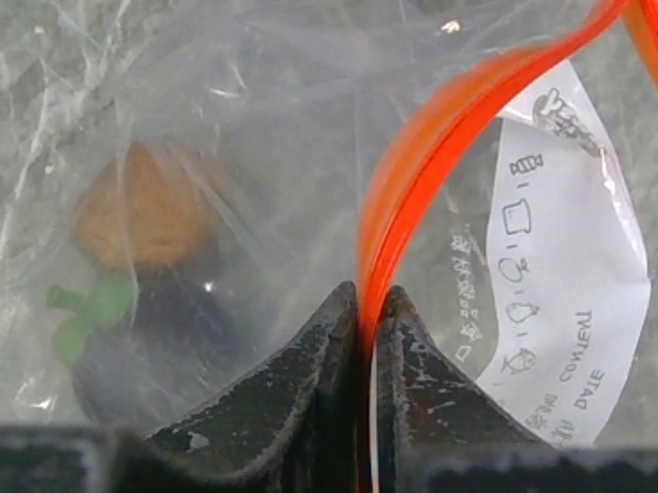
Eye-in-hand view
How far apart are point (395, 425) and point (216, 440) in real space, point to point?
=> 1.8 centimeters
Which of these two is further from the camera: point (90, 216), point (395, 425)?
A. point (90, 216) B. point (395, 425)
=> A
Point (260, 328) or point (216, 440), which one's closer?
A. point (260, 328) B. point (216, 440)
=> B
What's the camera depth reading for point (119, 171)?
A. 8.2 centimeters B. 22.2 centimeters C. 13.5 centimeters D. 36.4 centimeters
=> D
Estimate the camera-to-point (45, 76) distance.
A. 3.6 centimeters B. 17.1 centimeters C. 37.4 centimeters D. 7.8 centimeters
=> C
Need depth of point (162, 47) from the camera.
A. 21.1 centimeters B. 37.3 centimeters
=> B
